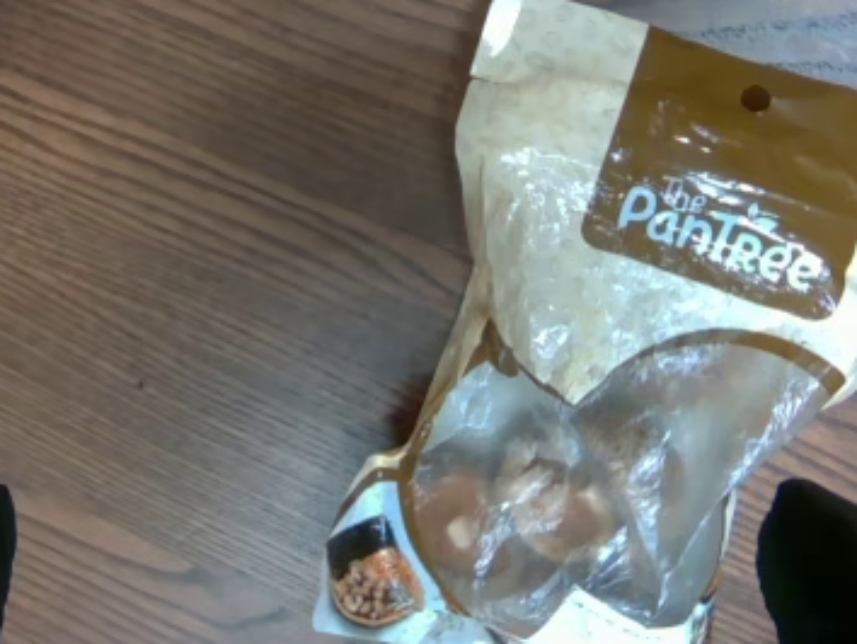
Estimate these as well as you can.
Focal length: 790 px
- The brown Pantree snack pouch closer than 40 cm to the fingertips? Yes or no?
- yes
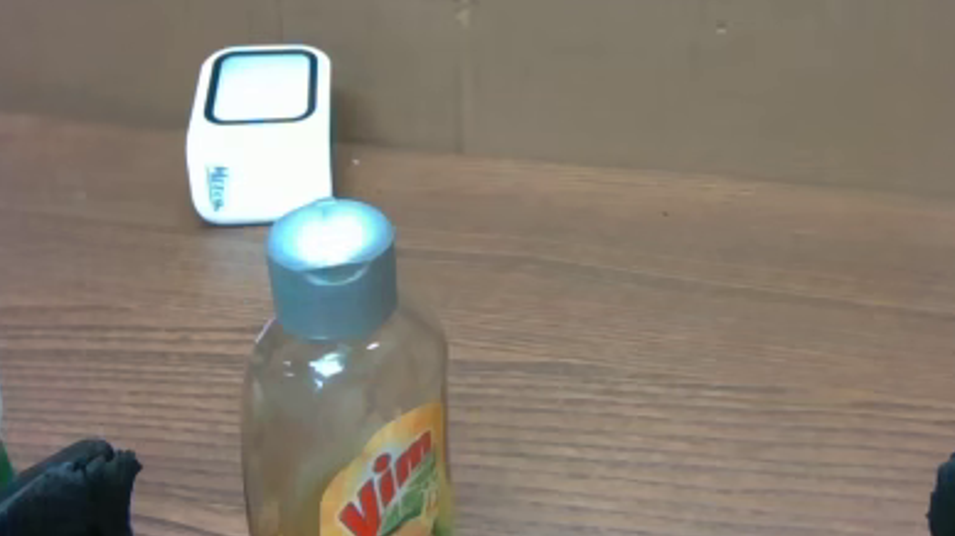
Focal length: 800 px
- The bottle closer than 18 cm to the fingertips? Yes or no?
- yes
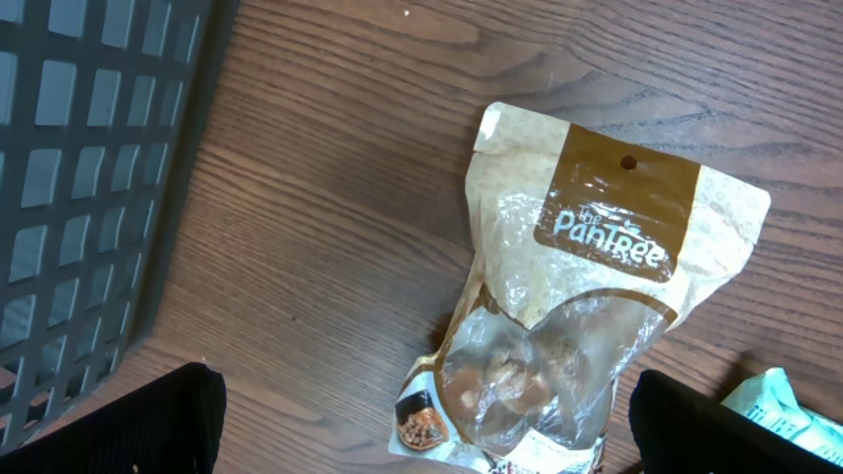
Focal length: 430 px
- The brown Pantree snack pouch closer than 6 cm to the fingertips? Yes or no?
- no
